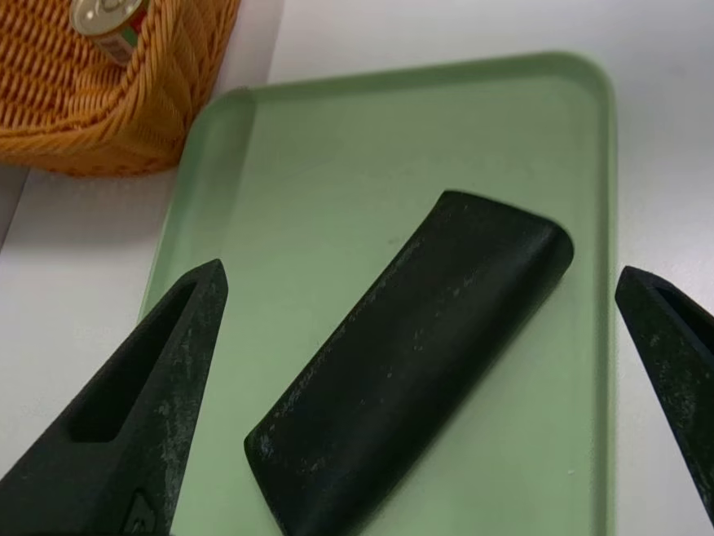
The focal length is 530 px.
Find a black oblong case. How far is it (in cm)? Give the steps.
Position in the image: (350, 425)
Opposite edges: (275, 518), (523, 210)
Size in pixels = sqrt((523 - 275)^2 + (518 - 210)^2) = 395 px
Actual size ≈ 17.4 cm
Distance = focal length * actual size / size in pixels = 530 * 17.4 / 395 = 23.3 cm
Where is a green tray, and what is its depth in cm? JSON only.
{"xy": [322, 160], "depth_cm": 33.0}
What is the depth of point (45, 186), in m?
0.41
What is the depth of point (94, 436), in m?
0.08
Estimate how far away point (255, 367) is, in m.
0.30
